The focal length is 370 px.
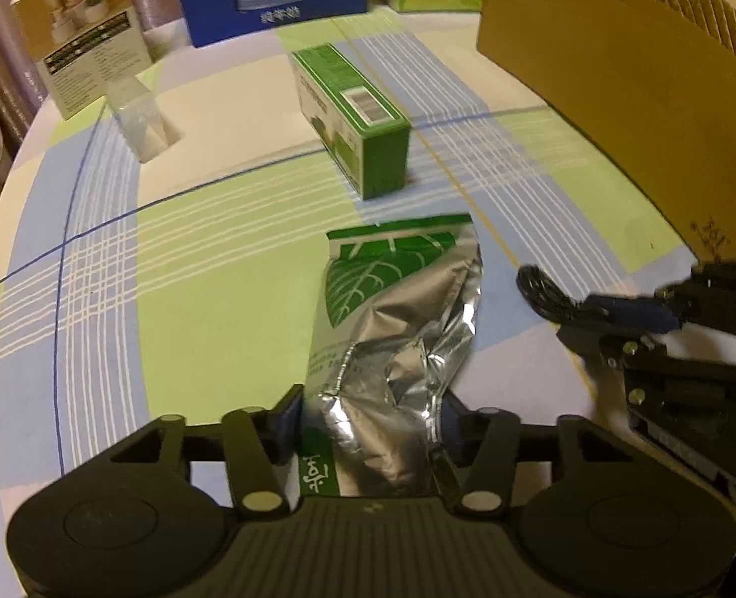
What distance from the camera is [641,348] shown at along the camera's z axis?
12.7 cm

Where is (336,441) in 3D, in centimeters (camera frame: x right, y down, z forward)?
(-1.0, 4.4, 11.1)

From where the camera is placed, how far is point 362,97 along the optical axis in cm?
19.4

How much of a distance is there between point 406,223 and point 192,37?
15.94 inches

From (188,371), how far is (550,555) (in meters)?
0.18

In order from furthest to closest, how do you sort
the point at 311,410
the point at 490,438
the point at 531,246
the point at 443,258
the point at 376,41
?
the point at 376,41, the point at 531,246, the point at 443,258, the point at 311,410, the point at 490,438

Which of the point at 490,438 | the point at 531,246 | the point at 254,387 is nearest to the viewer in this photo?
the point at 490,438

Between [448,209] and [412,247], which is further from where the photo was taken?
[448,209]

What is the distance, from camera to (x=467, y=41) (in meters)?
0.34

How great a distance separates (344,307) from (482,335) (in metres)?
0.08

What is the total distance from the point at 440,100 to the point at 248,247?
0.20 meters

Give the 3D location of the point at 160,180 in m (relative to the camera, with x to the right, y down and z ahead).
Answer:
(-0.154, -0.089, 0.239)

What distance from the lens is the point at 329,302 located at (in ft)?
0.45

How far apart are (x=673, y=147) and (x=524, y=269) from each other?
6.52 inches

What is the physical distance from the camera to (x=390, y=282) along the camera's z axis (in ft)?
0.45

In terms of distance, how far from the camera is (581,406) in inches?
6.37

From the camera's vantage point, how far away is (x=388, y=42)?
33.5cm

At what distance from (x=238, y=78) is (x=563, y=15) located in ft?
0.98

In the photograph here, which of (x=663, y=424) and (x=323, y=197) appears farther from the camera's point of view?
(x=323, y=197)

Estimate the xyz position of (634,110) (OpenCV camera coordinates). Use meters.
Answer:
(0.201, -0.144, 0.204)

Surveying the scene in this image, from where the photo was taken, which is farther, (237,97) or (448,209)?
(237,97)

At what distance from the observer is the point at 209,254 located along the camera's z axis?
208 mm

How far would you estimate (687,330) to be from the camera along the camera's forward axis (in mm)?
179
